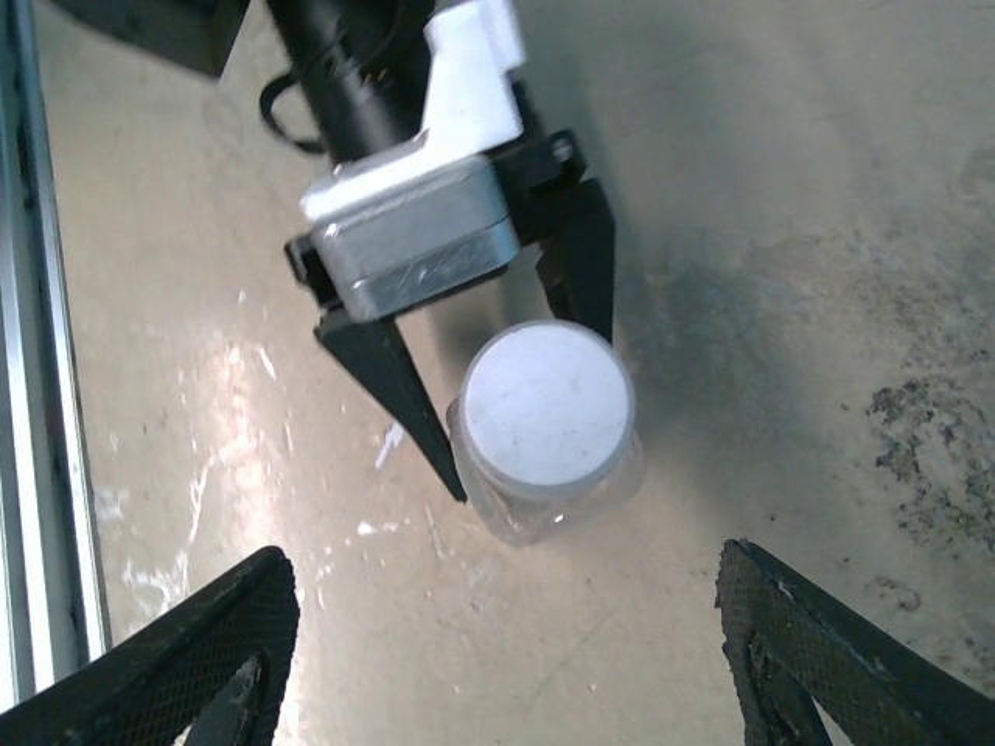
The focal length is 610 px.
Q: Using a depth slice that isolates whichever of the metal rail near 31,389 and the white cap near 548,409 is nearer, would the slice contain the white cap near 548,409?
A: yes
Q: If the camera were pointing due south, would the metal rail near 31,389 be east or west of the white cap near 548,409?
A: east
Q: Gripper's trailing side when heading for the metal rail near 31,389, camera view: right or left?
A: right
